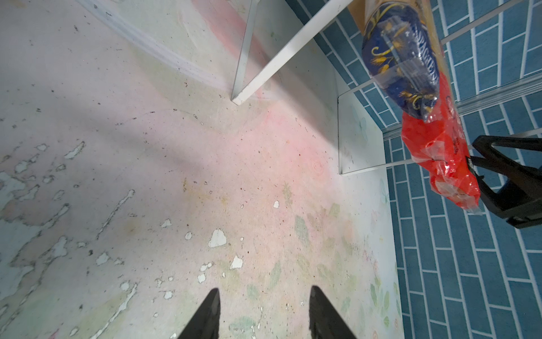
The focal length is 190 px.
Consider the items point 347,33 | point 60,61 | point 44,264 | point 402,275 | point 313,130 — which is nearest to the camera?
point 44,264

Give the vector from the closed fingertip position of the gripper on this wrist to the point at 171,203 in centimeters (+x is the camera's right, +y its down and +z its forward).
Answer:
(-8.7, -3.4, 8.7)

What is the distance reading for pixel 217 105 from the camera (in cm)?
23.4

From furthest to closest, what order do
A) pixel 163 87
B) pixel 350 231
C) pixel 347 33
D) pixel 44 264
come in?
pixel 347 33 → pixel 350 231 → pixel 163 87 → pixel 44 264

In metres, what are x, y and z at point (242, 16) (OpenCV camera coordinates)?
(-0.034, -0.243, 0.294)

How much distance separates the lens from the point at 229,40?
0.880 feet

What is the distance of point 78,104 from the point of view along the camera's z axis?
0.148 m

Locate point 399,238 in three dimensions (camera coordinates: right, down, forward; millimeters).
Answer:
(463, 169, 651)

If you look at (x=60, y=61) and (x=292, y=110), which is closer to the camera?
(x=60, y=61)

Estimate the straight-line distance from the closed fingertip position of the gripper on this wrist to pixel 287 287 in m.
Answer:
0.189

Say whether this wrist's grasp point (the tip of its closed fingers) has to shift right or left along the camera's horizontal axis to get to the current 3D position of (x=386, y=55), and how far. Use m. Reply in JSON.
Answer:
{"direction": "right", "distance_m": 0.088}

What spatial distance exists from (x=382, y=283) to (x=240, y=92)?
0.550 m

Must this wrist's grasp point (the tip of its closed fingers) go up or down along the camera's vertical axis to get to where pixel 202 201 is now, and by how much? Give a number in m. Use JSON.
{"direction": "up", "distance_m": 0.035}

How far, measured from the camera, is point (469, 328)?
0.492 meters

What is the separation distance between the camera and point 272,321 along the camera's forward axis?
0.236m

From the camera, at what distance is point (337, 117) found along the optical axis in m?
0.471

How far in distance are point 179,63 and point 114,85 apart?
0.240 feet

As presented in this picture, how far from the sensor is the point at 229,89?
0.830 ft

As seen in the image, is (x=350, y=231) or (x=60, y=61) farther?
(x=350, y=231)

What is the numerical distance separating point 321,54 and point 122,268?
0.547 metres

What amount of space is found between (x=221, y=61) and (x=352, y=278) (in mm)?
430

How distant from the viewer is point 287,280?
0.265m

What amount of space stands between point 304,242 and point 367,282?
24.9 cm

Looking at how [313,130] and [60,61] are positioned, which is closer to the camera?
[60,61]

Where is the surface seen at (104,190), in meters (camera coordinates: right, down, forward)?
(-0.126, 0.004, 0.150)

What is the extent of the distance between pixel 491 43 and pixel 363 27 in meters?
0.587

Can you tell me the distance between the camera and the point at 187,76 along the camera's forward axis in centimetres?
21.4
